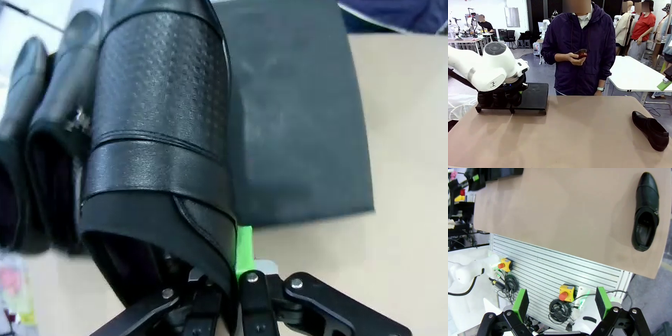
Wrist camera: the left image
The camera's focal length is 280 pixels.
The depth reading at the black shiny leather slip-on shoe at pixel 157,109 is 105 millimeters.
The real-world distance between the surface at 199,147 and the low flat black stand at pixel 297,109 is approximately 190 millimeters.
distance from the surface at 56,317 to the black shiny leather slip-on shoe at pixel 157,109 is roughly 434 millimeters
